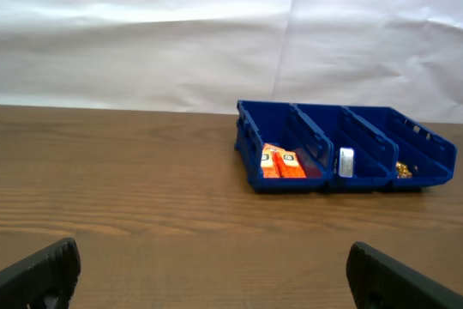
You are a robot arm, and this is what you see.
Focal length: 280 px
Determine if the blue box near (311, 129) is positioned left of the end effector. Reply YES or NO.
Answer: NO
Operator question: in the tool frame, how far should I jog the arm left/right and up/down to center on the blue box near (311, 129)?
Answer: 13.1 cm right / 7.2 cm down
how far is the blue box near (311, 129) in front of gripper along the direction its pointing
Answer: 31.6 cm
